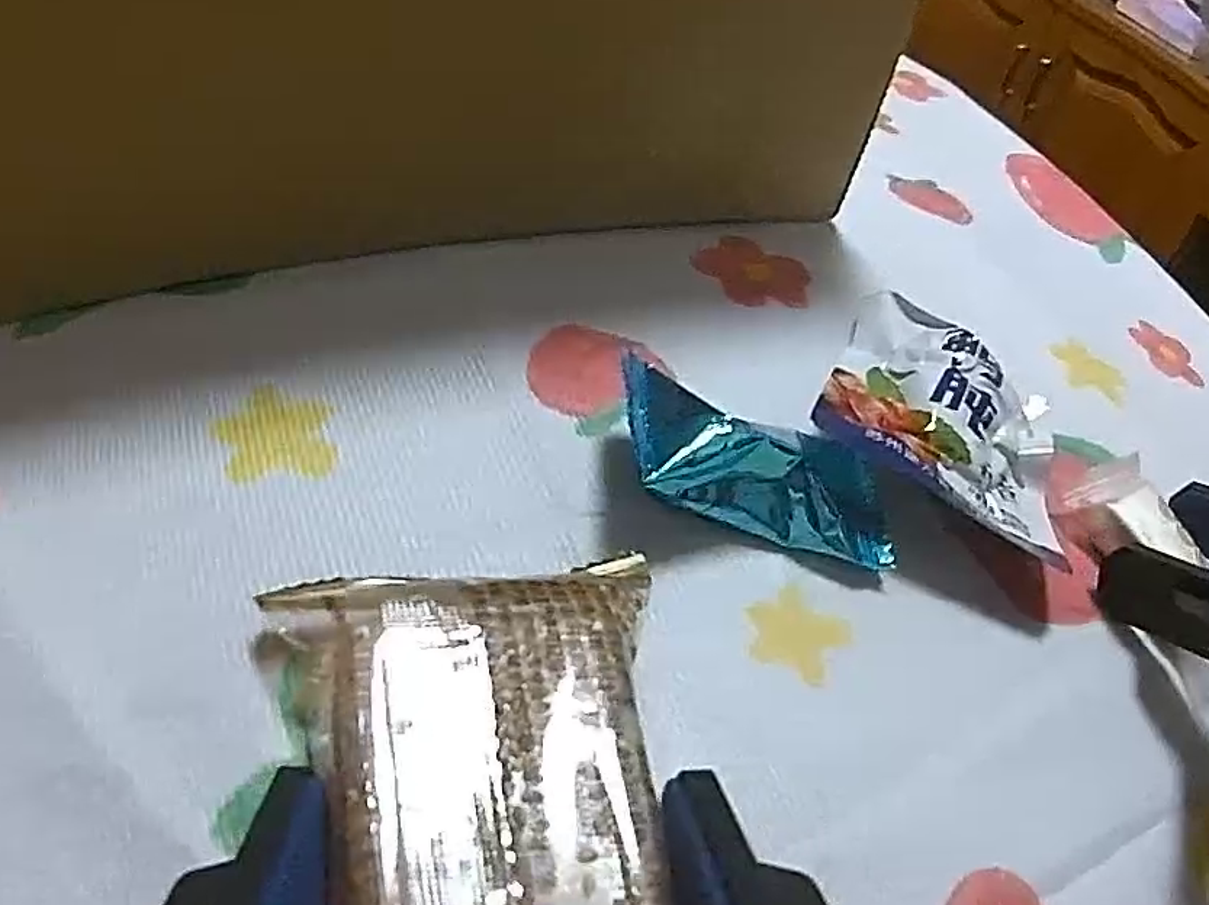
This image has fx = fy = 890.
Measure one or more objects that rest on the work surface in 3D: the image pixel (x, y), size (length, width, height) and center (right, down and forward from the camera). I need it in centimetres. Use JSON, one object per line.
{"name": "teal foil candy", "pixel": [790, 489], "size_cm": [6.0, 2.2, 2.0], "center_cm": [3.1, 0.6, 16.9]}

